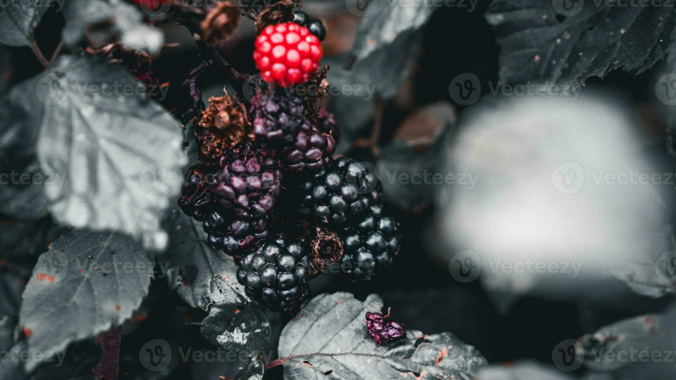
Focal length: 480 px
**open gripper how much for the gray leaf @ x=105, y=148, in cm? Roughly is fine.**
3

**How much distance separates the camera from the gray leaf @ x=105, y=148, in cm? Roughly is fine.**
10

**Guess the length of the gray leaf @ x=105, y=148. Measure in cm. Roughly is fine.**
5

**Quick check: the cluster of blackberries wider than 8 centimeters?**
nope

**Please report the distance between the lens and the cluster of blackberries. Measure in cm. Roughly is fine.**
13

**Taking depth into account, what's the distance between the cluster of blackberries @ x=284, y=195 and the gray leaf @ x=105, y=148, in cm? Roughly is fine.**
5

